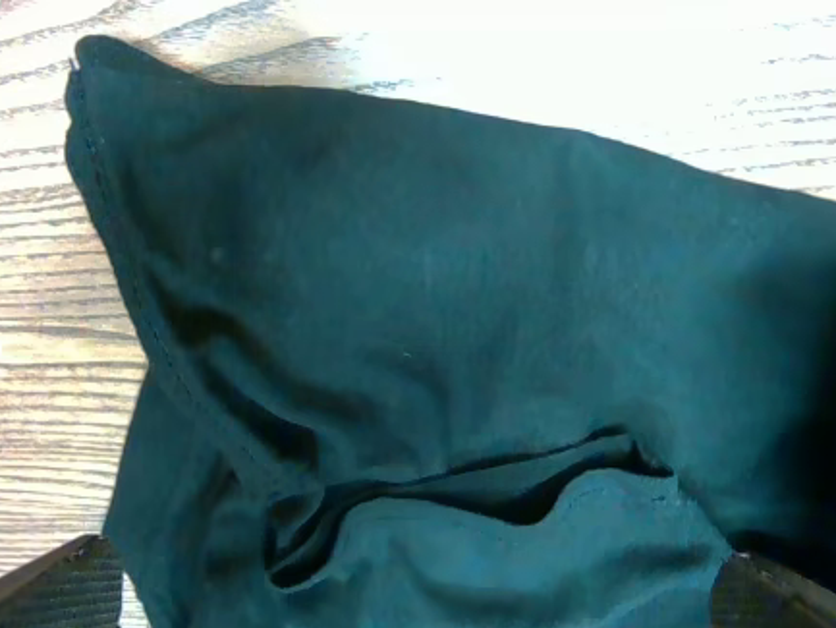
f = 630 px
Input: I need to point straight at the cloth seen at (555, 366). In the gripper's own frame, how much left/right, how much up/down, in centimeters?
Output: 4.4 centimeters to the right, 2.3 centimeters down
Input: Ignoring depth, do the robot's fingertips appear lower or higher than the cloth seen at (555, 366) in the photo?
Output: lower
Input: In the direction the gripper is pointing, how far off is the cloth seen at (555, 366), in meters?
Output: around 0.111 meters
